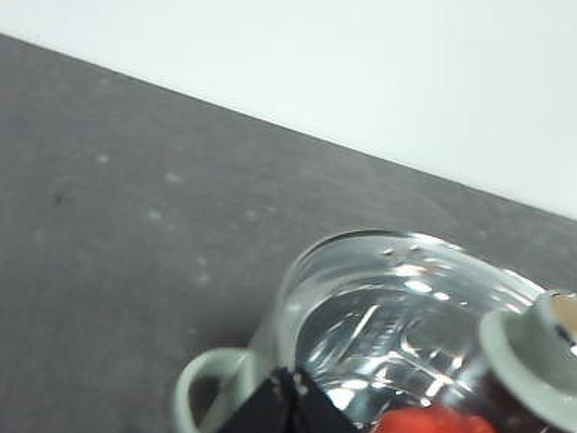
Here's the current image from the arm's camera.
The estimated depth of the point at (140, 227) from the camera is 53.4 cm.
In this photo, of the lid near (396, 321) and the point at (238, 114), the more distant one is the point at (238, 114).
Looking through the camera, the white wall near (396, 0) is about 75.1 cm away.
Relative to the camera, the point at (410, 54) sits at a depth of 78.9 cm.
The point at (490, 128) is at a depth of 86.4 cm.
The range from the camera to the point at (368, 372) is 38.4 cm.
